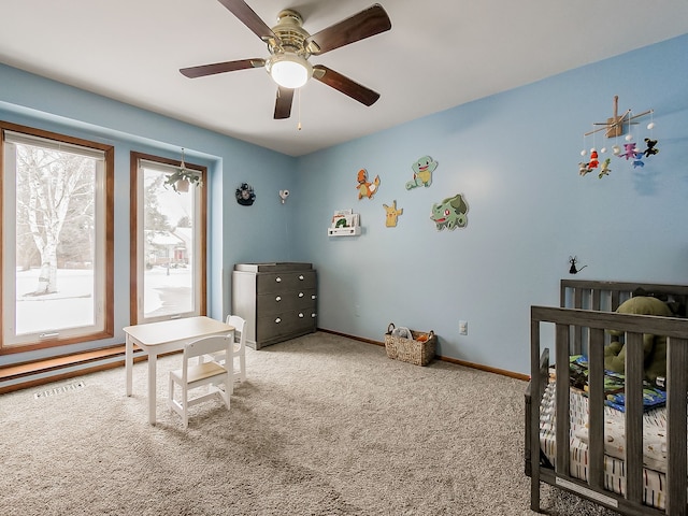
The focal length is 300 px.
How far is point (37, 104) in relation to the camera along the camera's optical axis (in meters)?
2.50

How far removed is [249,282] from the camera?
11.9 ft

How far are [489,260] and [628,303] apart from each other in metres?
1.12

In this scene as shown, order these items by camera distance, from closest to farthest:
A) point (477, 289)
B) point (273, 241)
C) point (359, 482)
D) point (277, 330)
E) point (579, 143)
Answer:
point (359, 482) → point (579, 143) → point (477, 289) → point (277, 330) → point (273, 241)

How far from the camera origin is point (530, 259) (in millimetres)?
2625

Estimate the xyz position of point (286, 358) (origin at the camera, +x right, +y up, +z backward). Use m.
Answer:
(-0.61, -1.07, -3.23)

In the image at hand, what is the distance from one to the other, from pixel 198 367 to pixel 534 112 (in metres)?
3.38

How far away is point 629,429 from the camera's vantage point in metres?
1.09

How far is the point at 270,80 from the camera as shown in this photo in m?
2.57

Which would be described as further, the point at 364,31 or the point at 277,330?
the point at 277,330

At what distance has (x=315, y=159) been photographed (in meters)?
4.36

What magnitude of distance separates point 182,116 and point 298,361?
288 cm

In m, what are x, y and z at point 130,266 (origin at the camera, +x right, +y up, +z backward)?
(-2.30, -0.09, -3.28)

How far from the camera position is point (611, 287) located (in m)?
2.12

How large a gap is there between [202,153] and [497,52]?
10.2 ft

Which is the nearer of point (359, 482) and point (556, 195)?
point (359, 482)

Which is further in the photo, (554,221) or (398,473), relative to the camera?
(554,221)

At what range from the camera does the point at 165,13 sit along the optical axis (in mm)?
1830

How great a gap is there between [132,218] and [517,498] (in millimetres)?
3915

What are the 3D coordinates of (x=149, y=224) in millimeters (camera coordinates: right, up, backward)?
(-2201, 384, -3455)

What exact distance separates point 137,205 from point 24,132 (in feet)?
3.28

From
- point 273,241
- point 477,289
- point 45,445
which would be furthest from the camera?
point 273,241

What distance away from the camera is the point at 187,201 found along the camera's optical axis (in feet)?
12.5
